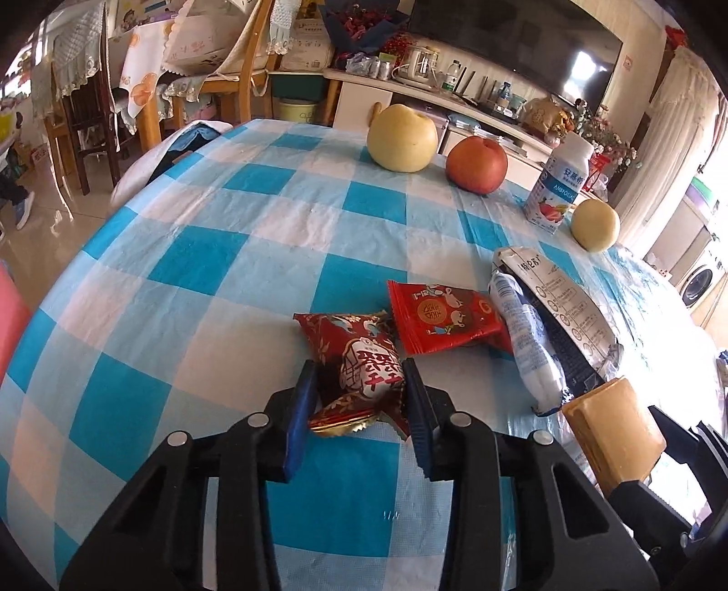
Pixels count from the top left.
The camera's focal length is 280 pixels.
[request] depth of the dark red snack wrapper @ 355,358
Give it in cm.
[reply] Roughly 11.3 centimeters.
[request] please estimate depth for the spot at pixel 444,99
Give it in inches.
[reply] That's 40.5 inches.
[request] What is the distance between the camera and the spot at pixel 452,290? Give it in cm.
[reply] Approximately 15.6 centimeters.
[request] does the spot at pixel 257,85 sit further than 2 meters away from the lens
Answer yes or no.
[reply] No.
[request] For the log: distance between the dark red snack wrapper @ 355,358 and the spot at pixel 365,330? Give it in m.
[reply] About 0.019 meters, straight-line.
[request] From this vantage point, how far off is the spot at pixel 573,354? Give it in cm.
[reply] Close to 14.7 centimeters.
